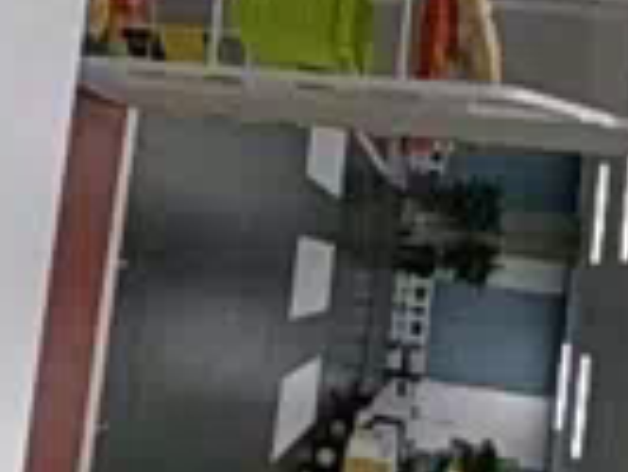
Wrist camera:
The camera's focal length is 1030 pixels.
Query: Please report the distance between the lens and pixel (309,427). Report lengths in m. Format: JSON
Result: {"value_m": 8.44}
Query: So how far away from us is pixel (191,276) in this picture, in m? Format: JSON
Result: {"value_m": 4.12}
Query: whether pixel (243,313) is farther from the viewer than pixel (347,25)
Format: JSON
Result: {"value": true}
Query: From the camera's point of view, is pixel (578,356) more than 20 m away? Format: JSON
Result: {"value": false}
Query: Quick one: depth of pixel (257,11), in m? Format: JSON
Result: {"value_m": 1.49}
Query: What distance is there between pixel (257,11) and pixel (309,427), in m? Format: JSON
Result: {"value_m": 7.20}
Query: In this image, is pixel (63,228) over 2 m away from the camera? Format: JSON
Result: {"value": true}
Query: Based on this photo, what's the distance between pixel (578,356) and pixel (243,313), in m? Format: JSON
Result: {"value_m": 7.09}
